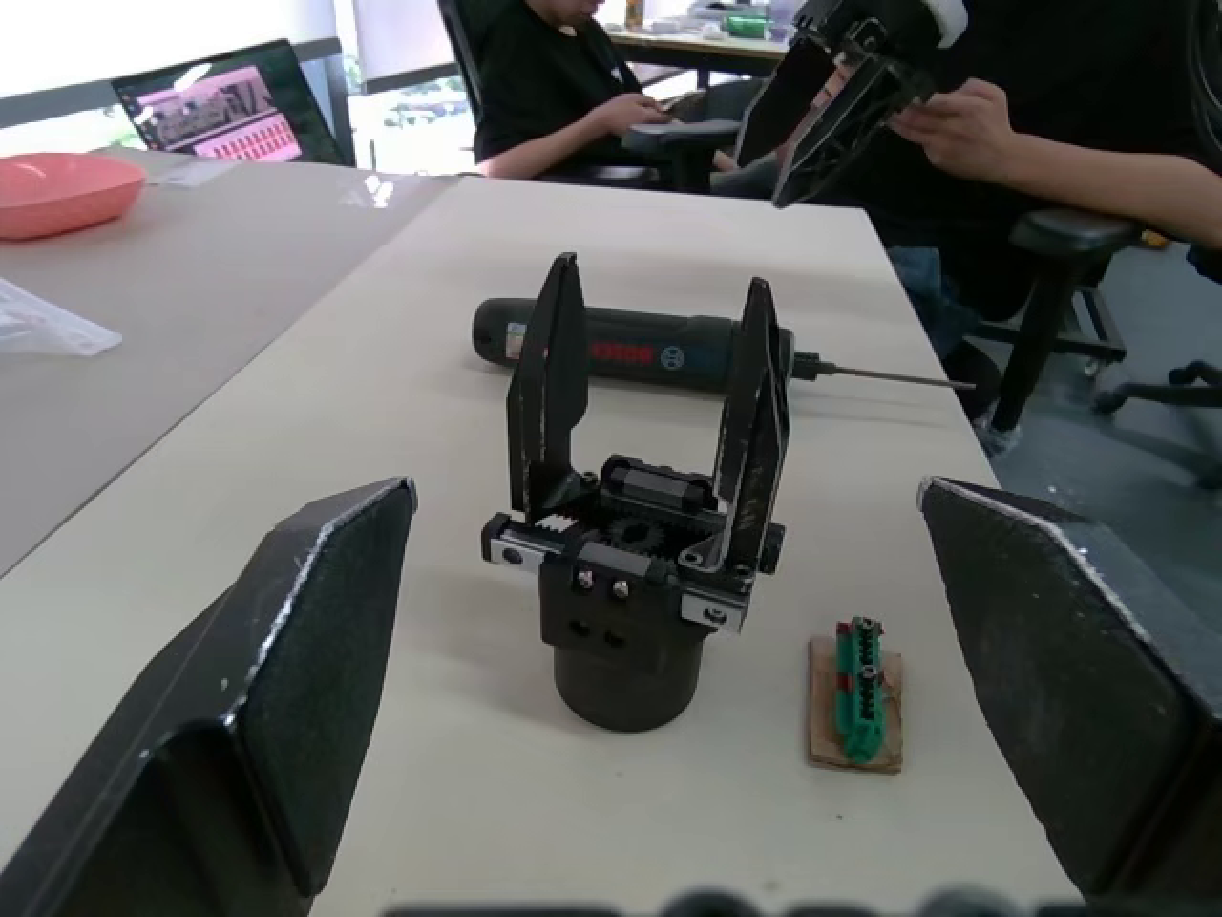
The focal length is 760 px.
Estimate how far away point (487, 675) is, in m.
0.242
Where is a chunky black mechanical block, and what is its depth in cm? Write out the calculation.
Position in the image: (646, 554)
Endpoints: (512, 482), (769, 516)
Apparent size = √((769 - 512)² + (516 - 482)²) = 259 px
Physical size ≈ 7.2 cm
Distance = focal length · physical size / apparent size = 760 · 7.2 / 259 = 21.1 cm
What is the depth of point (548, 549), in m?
0.211
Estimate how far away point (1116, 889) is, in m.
0.064
